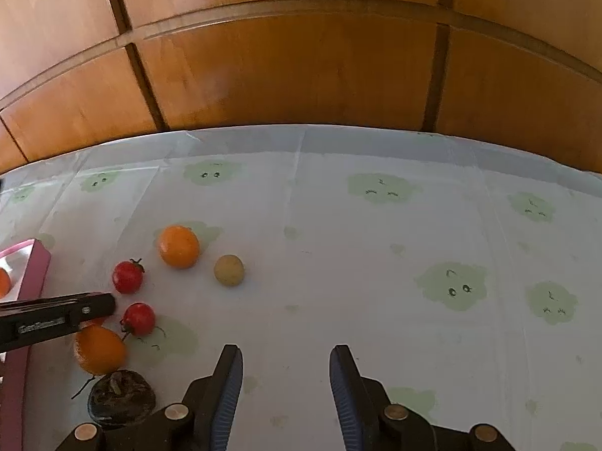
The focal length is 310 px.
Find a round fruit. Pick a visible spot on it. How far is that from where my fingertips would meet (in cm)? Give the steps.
Where the fingertips would meet: at (288, 356), depth ≈ 12.9 cm
Round fruit: at (179, 245), depth ≈ 23.6 cm
Forward = object depth - fingertip depth = 23.6 - 12.9 = 10.7 cm
Right of the fingertips ≈ -8.7 cm
Down from the fingertips ≈ -5.7 cm
Distance = √(forward² + right² + down²) = √(10.7² + (-8.7)² + (-5.7)²) = 14.9 cm
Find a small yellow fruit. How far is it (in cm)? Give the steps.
Position in the image: (229, 270)
Opposite edges: (229, 254), (229, 286)
Size in pixels = 286 - 254 = 32 px
Physical size ≈ 2.4 cm
Distance from the camera = focal length × physical size / size in pixels = 310 × 2.4 / 32 = 23.2 cm
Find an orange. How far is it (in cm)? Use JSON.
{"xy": [101, 352], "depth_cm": 18.2}
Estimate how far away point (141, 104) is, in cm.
36.7
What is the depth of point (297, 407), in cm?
18.5
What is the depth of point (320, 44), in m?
0.281
